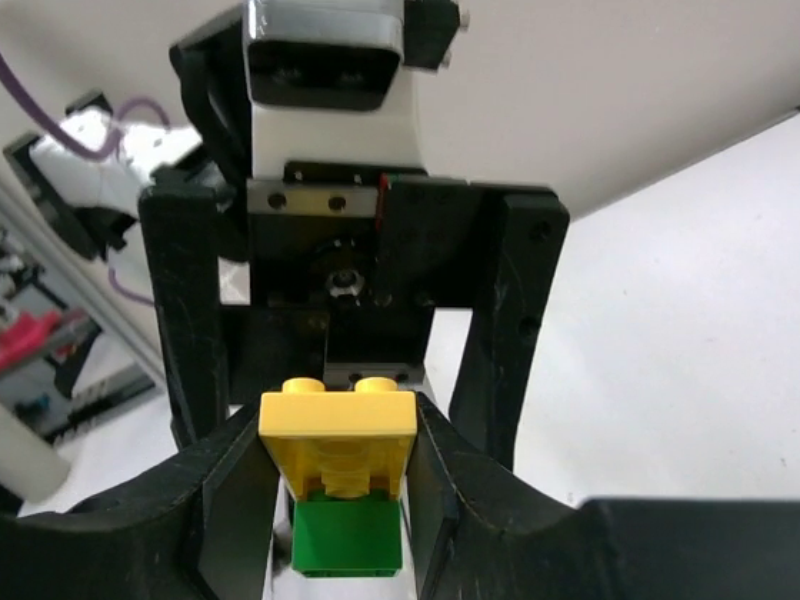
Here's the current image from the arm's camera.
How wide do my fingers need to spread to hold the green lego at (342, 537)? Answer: Approximately 1.7 cm.
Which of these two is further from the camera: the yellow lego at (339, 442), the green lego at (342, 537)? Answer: The green lego.
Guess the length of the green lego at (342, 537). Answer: Approximately 2.6 cm.
